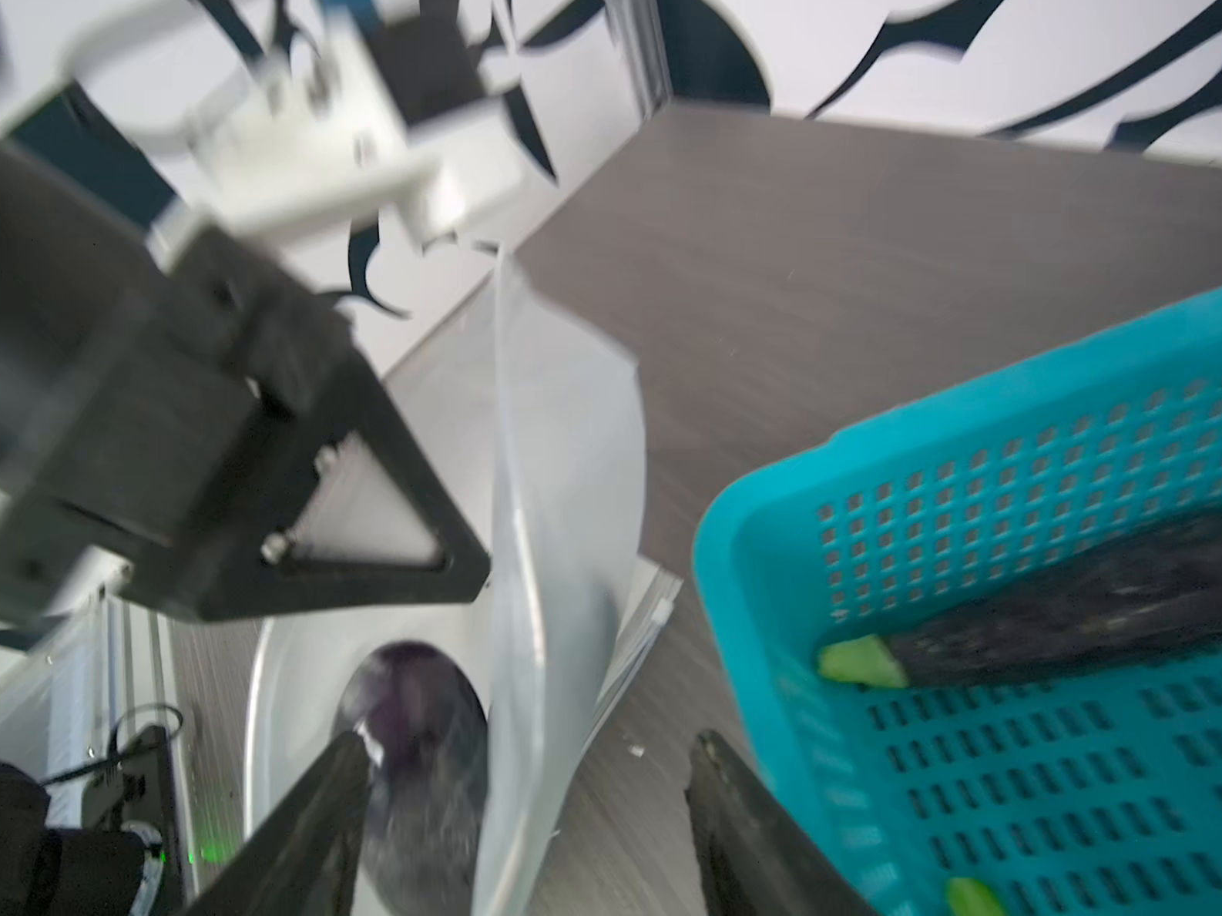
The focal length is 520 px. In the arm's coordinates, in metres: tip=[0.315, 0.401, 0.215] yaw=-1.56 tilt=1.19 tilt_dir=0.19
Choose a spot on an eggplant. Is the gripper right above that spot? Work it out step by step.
Eggplant: pixel (1079, 625)
Going straight down, the gripper lands at: (721, 850)
Error right in the image ≈ 0.146 m
Error up in the image ≈ 0.055 m
Image right, in the arm's axes = (cos(yaw), sin(yaw)) = (cos(-1.56), sin(-1.56)) = (0.011, -1.000)
Image up, in the arm's axes = (-sin(yaw), cos(yaw)) = (1.000, 0.011)
Move = error right × image right + error up × image up = 0.146 × (0.011, -1.000) + 0.055 × (1.000, 0.011) = (0.057, -0.145) m
Target = tip + move = (0.315, 0.401) + (0.057, -0.145) = (0.372, 0.256) m
Length of the move = √(0.057² + (-0.145)²) = 0.156 m
Lined up (within 0.02 m)? 0.156 ≥ 0.02, so no
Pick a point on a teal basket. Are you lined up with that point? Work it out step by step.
Teal basket: pixel (1109, 792)
Going straight down, the gripper lands at: (721, 850)
Error right in the image ≈ 0.142 m
Error up in the image ≈ 0.013 m
Image right, in the arm's axes = (cos(yaw), sin(yaw)) = (cos(-1.56), sin(-1.56)) = (0.011, -1.000)
Image up, in the arm's axes = (-sin(yaw), cos(yaw)) = (1.000, 0.011)
Move = error right × image right + error up × image up = 0.142 × (0.011, -1.000) + 0.013 × (1.000, 0.011) = (0.015, -0.142) m
Target = tip + move = (0.315, 0.401) + (0.015, -0.142) = (0.330, 0.259) m
Length of the move = √(0.015² + (-0.142)²) = 0.143 m
Lined up (within 0.02 m)? 0.143 ≥ 0.02, so no
